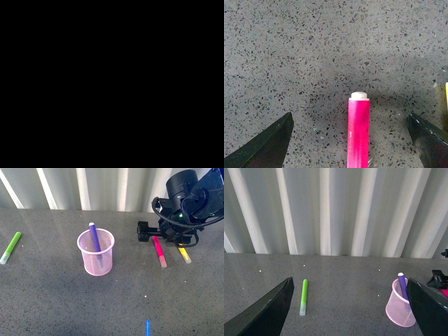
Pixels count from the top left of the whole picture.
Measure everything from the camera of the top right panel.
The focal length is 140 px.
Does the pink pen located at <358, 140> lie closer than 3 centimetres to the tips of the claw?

yes

